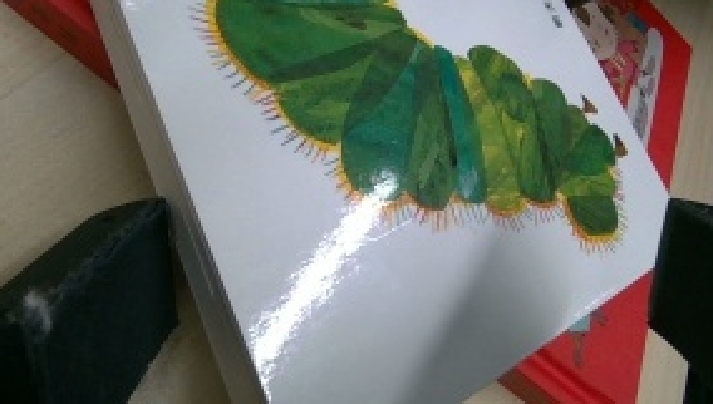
(1) From this vantage point, how far off is the surface at (279, 390) in meters? Leave out the unit.
Solution: 0.078
(2) Depth estimate for the surface at (435, 350), please. In meters, please. Leave out the unit.
Solution: 0.092
(3) am i right that the surface at (538, 61) is further from camera than the surface at (445, 329)
Return a boolean.
Solution: true
(4) what is distance of the surface at (13, 139) to the camera
In meters, please. Leave out the unit.
Solution: 0.098
(5) What is the distance between the camera and the surface at (156, 184) in meters? Leave out the unit.
Solution: 0.087
